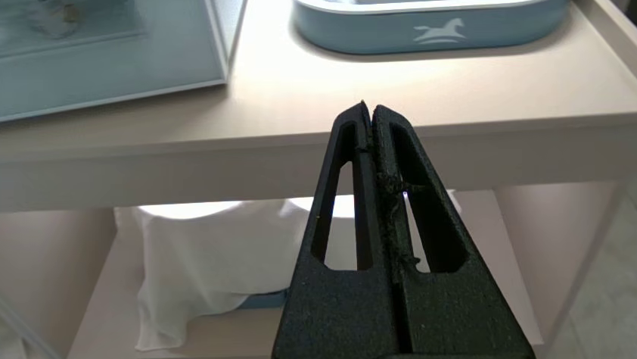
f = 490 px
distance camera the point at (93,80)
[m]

0.510 m.

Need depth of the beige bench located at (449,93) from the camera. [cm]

49.1 cm.

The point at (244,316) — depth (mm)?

884 mm.

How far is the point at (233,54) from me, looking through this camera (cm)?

57.4 cm.

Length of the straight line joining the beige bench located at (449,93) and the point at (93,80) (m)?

0.370 m.

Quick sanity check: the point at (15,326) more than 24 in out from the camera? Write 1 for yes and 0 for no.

1

